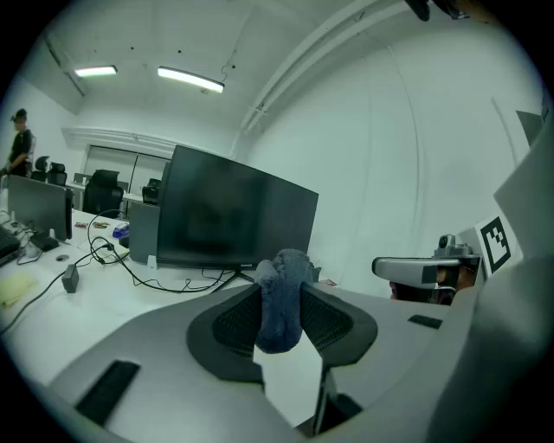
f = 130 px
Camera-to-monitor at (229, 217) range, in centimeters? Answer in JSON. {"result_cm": 41.5}
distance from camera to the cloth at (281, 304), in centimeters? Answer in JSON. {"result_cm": 8.7}
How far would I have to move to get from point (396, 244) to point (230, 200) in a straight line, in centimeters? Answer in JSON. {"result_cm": 73.2}
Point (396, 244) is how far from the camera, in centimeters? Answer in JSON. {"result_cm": 48.0}
